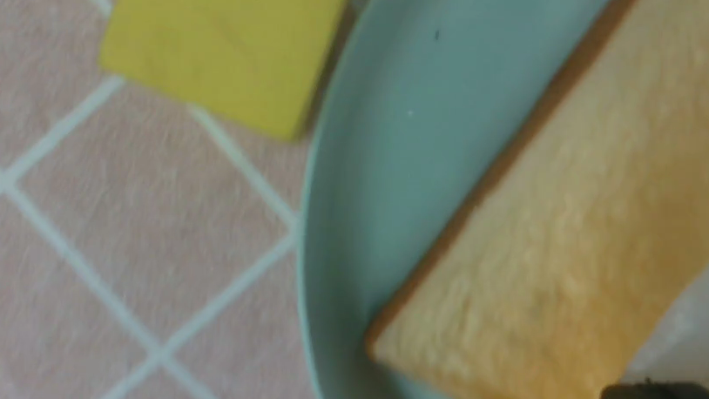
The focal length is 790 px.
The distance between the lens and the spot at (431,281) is 15.7 cm.
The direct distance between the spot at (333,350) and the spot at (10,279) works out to 7.3 cm.
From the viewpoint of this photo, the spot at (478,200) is 16.0 cm away.
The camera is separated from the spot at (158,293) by 17.6 cm.
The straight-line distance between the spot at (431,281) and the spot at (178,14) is 6.9 cm.
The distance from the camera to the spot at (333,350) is 16.9 cm.
